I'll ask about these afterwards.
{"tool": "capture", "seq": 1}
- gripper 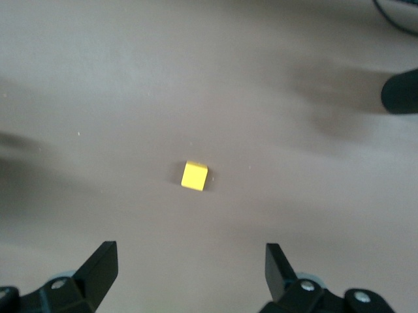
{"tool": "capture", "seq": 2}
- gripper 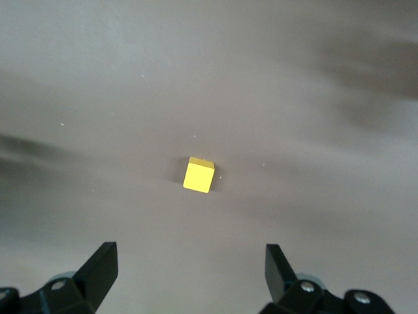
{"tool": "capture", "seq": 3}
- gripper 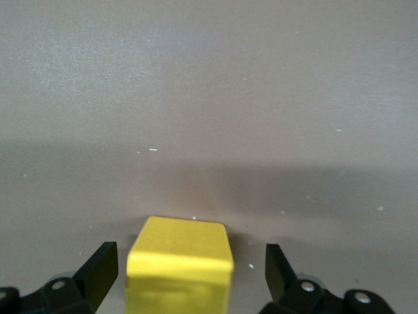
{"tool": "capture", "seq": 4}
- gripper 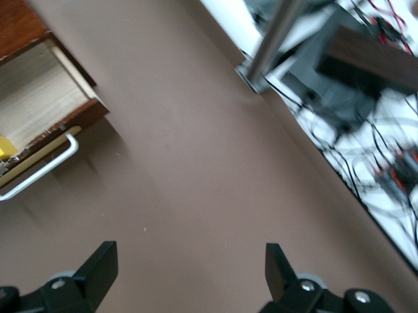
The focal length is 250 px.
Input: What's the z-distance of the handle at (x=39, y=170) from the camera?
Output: 18.1 inches
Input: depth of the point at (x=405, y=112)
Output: 23.2 inches
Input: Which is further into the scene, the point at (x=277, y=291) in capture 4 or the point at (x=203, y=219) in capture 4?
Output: The point at (x=203, y=219) in capture 4
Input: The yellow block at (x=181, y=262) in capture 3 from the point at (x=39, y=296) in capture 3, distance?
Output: 2.3 inches
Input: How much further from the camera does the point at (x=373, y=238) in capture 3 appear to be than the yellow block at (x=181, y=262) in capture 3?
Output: 1.9 inches
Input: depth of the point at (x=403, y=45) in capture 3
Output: 6.0 inches
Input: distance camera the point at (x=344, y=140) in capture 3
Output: 6.3 inches
